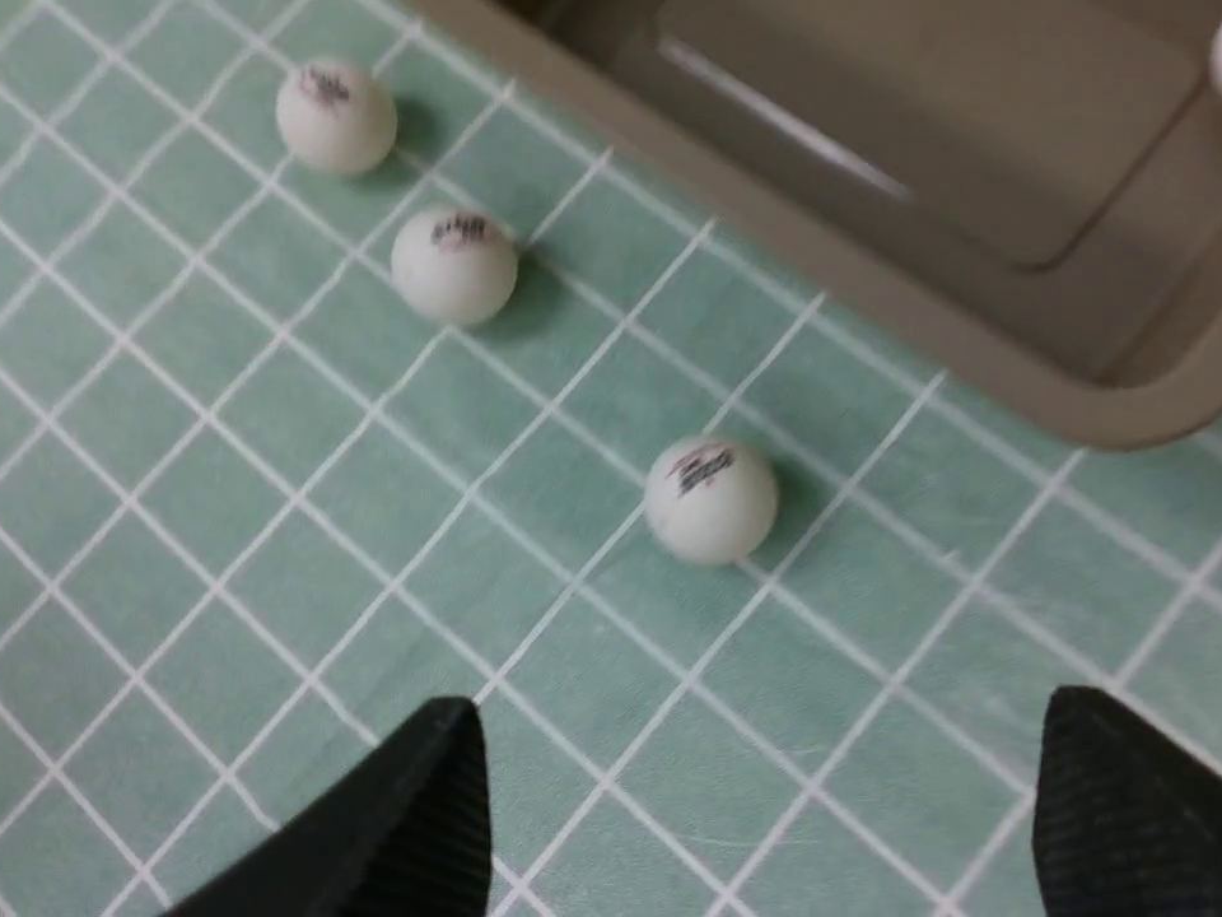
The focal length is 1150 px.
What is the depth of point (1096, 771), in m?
0.100
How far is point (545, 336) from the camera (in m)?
0.393
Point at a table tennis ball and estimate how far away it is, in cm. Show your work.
Position in the image: (709, 488)
Endpoints: (645, 485), (774, 517)
Apparent size = sqrt((774 - 645)**2 + (517 - 485)**2) = 133 px
True size ~ 3.9 cm
Depth = focal length * true size / apparent size = 1150 * 3.9 / 133 = 33.7 cm
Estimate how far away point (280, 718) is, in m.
0.371
